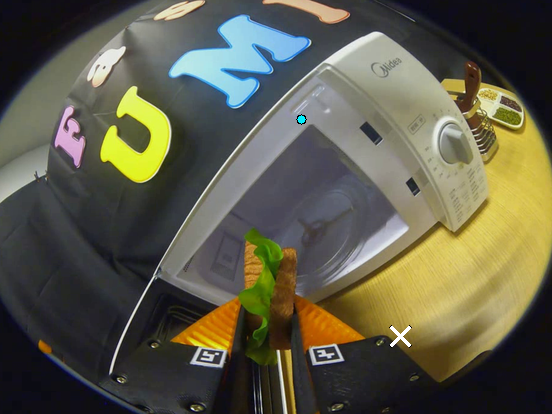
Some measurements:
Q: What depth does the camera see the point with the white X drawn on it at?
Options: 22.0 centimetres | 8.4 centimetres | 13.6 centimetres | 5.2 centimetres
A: 13.6 centimetres
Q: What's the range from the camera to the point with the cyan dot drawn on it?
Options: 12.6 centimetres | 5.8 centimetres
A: 12.6 centimetres
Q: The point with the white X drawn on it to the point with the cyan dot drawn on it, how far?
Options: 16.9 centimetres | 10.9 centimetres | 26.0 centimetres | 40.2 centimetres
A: 26.0 centimetres
